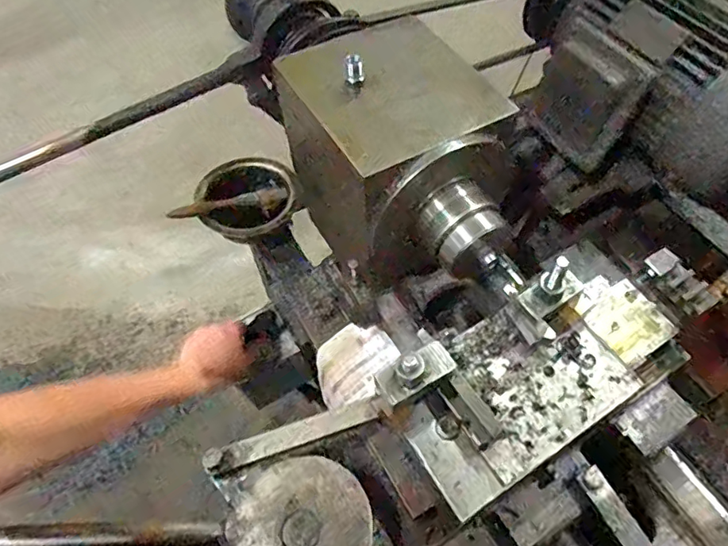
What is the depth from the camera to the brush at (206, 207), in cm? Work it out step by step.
Opposite edges: (166, 214), (288, 196)
Physical size parallel to the image plane ~ 15.9 cm
Size in the image = sqrt((288 - 166)**2 + (214 - 196)**2) = 123 px
Focal length ~ 530 px
Distance = focal length * physical size / size in the image = 530 * 15.9 / 123 = 68.5 cm
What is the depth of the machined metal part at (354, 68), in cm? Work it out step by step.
Opposite edges: (354, 54), (355, 86)
Physical size parallel to the image plane ~ 2.7 cm
Size in the image = sqrt((355 - 354)**2 + (86 - 54)**2) = 32 px
Distance = focal length * physical size / size in the image = 530 * 2.7 / 32 = 44.7 cm
